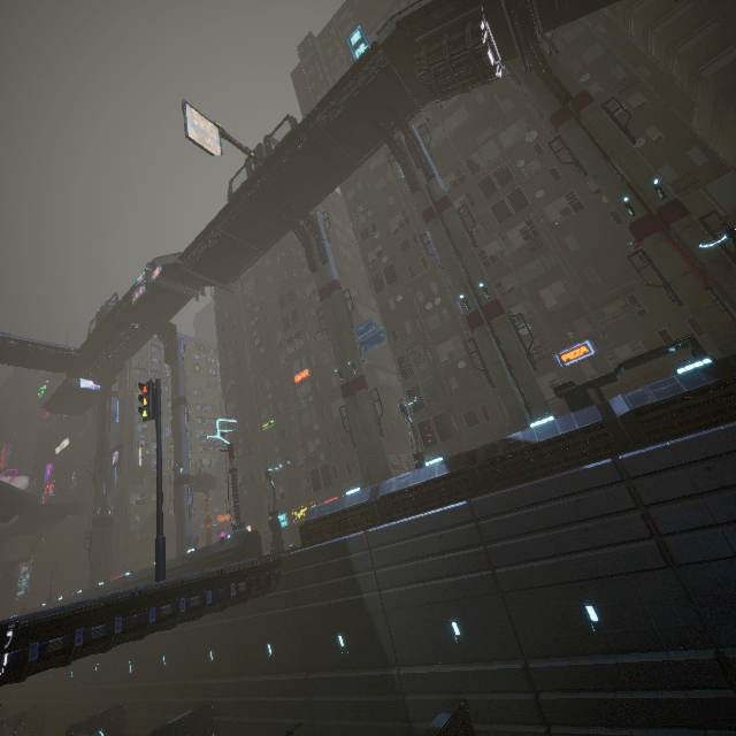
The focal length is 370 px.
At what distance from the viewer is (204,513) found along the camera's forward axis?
70.4 metres

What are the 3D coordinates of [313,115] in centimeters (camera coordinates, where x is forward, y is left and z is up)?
(2620, 389, 1797)

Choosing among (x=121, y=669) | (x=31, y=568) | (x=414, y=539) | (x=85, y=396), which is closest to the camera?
(x=414, y=539)

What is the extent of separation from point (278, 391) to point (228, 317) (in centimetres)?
1516

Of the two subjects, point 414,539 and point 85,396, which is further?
point 85,396

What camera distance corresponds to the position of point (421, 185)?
27047mm

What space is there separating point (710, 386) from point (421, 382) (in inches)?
745

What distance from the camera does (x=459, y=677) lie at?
15.1 metres

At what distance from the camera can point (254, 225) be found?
3241 cm

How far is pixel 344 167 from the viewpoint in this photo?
29.5 metres

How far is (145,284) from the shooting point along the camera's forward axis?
37.0m

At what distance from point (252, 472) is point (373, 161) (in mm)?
37364

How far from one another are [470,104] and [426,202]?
1598 centimetres

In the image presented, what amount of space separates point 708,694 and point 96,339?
57.6m

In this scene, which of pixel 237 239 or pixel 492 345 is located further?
pixel 237 239

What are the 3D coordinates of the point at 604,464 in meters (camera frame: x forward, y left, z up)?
(13.59, -8.72, -3.55)

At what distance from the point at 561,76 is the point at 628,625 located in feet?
92.5

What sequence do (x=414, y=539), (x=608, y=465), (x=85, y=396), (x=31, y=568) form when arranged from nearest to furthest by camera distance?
(x=608, y=465), (x=414, y=539), (x=85, y=396), (x=31, y=568)

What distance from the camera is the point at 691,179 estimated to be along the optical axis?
21500mm

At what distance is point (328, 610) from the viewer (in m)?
19.5

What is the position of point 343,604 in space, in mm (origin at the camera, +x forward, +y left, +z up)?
(19016, 1278, -12212)

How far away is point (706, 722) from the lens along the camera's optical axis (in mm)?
10867

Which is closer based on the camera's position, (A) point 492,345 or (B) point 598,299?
(A) point 492,345
